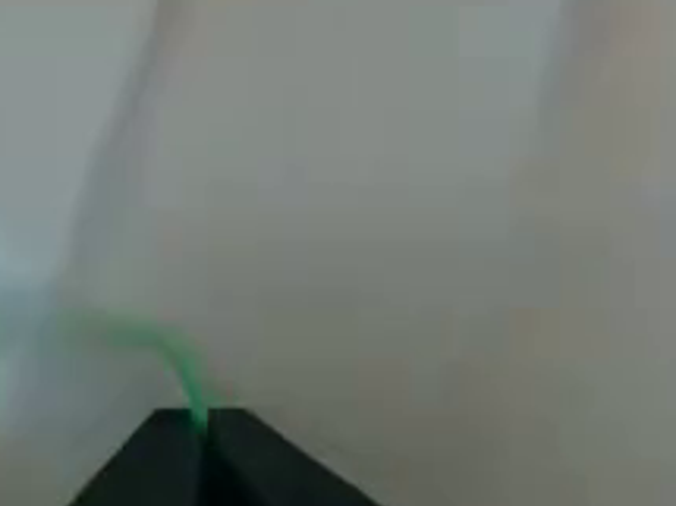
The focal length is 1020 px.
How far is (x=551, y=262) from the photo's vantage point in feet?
0.363

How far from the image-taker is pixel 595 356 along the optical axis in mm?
110

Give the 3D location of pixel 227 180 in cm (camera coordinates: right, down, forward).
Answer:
(-1.2, -0.8, 10.8)

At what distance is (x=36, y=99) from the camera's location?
4.21 inches

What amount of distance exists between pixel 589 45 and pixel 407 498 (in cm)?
5.0

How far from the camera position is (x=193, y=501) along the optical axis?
8.2 centimetres

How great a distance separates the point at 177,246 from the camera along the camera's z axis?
10.7 centimetres

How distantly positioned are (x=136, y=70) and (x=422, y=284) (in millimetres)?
38

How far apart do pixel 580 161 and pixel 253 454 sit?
0.151 feet

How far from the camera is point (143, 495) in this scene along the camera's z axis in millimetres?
81

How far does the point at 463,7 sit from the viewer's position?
0.367 feet

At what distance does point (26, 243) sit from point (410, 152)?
42mm

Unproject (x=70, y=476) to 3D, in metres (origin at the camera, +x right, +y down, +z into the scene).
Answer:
(-0.028, 0.024, 0.104)

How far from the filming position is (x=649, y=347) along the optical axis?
0.364ft

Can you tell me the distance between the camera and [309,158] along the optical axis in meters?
0.109

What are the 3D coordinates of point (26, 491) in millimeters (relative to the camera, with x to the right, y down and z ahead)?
(-33, 26, 104)

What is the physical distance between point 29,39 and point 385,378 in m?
0.052
